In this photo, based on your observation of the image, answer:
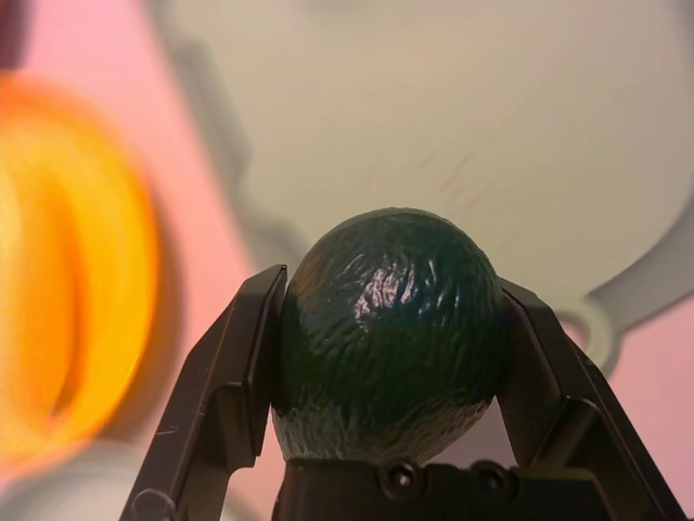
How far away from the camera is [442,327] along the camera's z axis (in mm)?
87

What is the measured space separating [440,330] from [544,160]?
0.111 meters

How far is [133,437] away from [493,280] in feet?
0.678

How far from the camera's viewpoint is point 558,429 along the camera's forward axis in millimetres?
83

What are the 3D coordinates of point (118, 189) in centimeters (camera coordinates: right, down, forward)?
(-11.9, -3.8, 22.2)

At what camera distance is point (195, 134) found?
216 mm

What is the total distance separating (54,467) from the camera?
23.1cm

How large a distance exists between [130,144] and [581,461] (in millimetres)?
241

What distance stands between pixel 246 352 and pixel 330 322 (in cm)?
1.8

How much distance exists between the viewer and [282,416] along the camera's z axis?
102 mm

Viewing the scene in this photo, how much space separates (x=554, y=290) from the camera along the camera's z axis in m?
0.165

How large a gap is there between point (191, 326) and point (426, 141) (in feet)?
0.470

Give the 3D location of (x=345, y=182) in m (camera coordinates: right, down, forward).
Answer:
(-0.001, -0.035, 0.189)

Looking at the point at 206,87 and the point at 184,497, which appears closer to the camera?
the point at 184,497

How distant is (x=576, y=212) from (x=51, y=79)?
0.931ft

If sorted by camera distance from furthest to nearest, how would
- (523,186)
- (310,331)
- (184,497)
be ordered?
(523,186), (310,331), (184,497)

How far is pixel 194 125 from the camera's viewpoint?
216 mm

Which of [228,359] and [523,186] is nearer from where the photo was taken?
[228,359]

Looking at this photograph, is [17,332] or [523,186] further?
[17,332]

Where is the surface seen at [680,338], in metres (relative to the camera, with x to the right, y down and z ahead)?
(0.120, 0.027, 0.153)

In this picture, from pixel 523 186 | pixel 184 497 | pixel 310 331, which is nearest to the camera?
pixel 184 497

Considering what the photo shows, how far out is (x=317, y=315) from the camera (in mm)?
93

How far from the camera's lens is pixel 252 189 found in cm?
20.5
